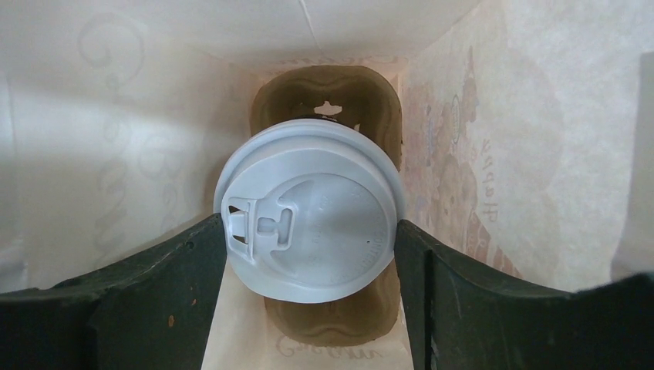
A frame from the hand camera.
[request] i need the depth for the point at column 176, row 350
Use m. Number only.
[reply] 0.097
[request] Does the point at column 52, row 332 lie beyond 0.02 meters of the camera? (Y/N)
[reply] Y
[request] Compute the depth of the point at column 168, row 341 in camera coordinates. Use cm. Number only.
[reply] 9.2
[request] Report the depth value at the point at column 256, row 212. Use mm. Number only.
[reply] 138
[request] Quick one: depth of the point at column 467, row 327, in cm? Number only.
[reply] 7.1
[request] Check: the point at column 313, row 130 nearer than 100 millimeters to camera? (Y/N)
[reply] N
